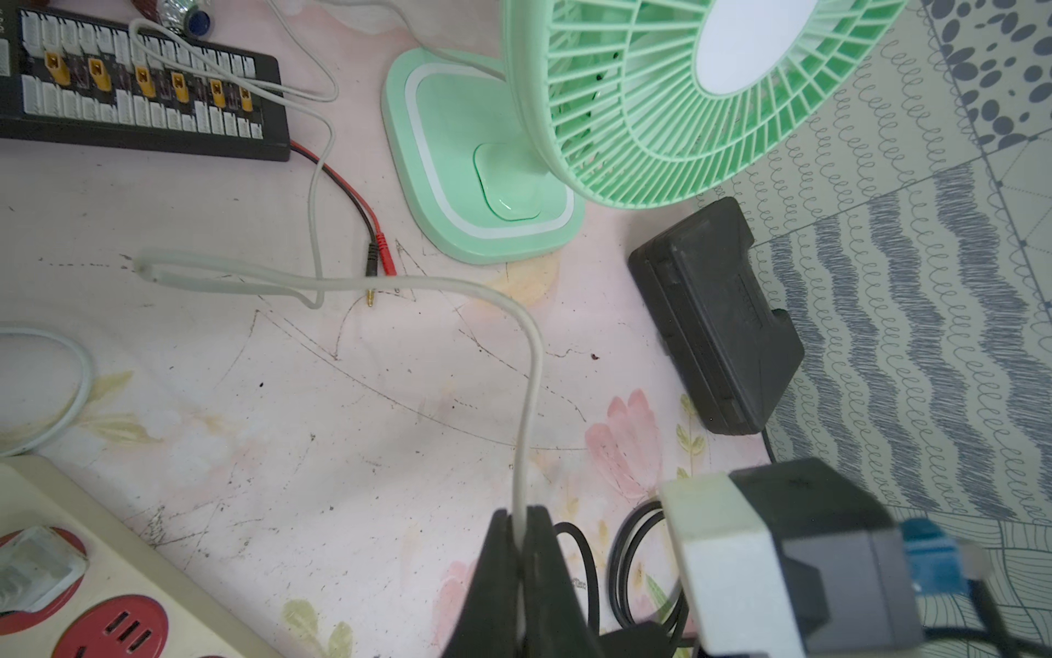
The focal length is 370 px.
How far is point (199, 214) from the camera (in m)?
0.238
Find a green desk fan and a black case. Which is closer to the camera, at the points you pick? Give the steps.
Green desk fan: pixel (684, 103), depth ≈ 19.1 cm
Black case: pixel (716, 320), depth ≈ 40.9 cm
Compare the depths: 19.1 < 40.9
Answer: green desk fan
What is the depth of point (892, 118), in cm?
42.5
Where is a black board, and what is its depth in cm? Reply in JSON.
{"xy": [136, 97], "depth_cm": 21.9}
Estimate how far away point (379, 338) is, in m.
0.280
